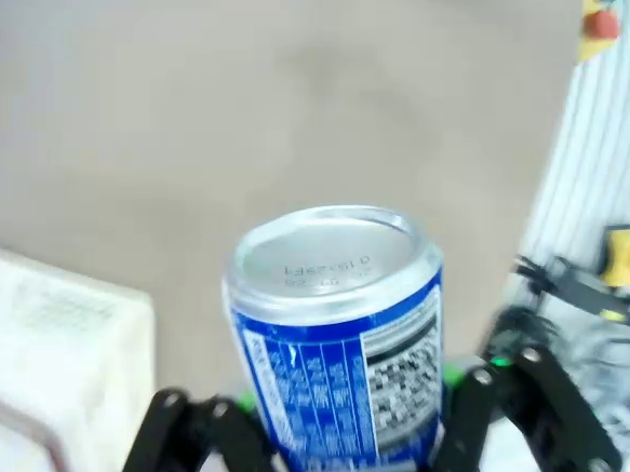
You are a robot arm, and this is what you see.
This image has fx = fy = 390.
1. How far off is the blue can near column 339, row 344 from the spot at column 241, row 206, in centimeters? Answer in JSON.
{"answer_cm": 26.9}
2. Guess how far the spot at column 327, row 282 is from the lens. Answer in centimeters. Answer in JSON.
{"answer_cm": 8.7}
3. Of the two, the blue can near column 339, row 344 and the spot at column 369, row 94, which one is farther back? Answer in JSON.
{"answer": "spot at column 369, row 94"}
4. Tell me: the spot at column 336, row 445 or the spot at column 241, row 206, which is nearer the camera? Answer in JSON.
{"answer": "spot at column 336, row 445"}
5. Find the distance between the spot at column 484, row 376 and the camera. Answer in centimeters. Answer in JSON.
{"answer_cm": 10.1}
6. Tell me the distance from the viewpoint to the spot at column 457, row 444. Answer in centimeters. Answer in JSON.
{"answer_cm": 7.9}
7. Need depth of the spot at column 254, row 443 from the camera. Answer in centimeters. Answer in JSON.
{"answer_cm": 9.3}
